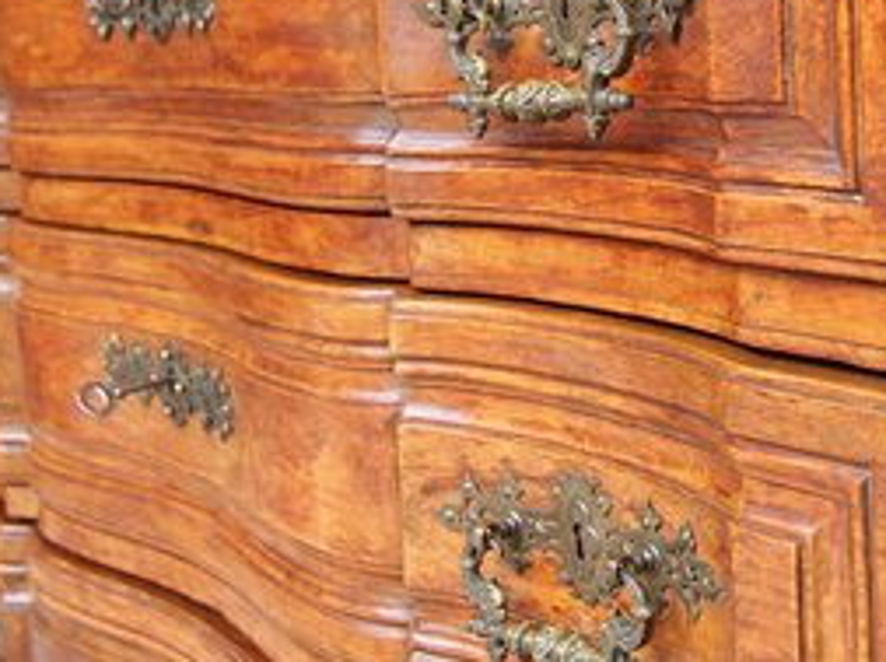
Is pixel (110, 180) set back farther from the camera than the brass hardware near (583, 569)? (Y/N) Y
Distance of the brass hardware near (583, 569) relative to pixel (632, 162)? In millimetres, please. Somewhere around 198 millimetres.
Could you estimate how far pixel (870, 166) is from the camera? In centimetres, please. Somewhere near 89.4 centimetres.
